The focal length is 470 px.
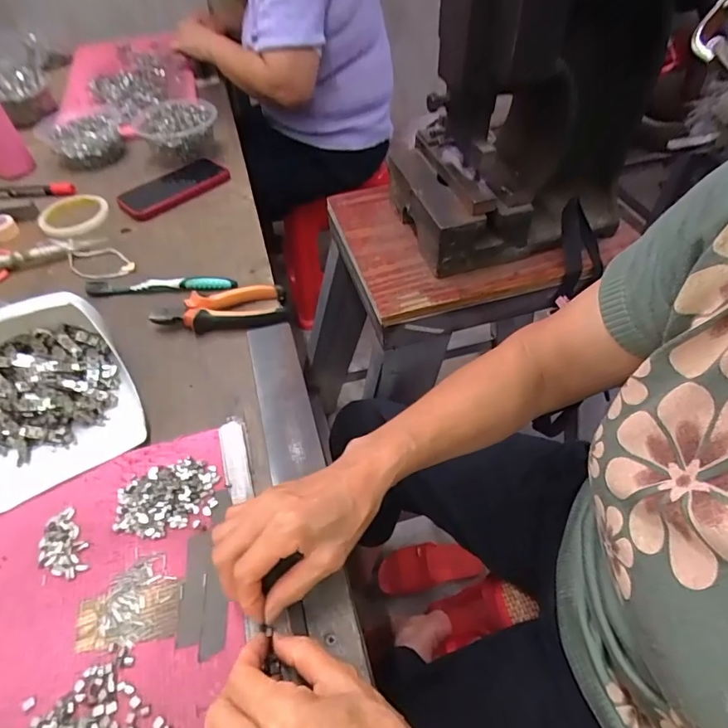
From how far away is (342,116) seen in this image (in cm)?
109.6

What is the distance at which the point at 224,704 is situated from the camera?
0.878 feet

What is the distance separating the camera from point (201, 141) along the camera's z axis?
0.791m

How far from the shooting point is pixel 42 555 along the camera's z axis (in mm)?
372

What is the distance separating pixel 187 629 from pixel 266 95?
1.090 m

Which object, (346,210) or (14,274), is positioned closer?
(14,274)

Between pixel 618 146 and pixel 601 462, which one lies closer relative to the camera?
pixel 601 462

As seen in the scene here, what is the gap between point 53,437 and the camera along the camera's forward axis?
0.440 metres

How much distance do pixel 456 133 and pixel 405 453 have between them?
17.07 inches

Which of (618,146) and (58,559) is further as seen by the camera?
(618,146)

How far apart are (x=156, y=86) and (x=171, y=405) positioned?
35.08 inches

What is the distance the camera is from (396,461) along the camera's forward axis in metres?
0.353

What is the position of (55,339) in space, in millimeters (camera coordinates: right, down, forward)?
(-317, -25, 480)

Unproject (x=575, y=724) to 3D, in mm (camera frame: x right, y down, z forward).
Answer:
(194, 330, 428)

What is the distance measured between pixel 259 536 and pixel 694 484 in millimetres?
263

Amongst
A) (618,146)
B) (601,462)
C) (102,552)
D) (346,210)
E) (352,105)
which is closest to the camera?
(601,462)

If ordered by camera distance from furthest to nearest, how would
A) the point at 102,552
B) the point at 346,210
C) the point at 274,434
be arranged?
1. the point at 346,210
2. the point at 274,434
3. the point at 102,552

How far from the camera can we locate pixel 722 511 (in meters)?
0.240

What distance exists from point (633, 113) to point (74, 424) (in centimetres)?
71.5

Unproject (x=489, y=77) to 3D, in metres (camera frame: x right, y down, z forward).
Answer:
(0.135, -0.309, 0.504)

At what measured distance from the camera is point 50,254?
634mm

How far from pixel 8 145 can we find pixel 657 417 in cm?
100.1

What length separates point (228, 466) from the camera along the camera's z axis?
1.367 feet
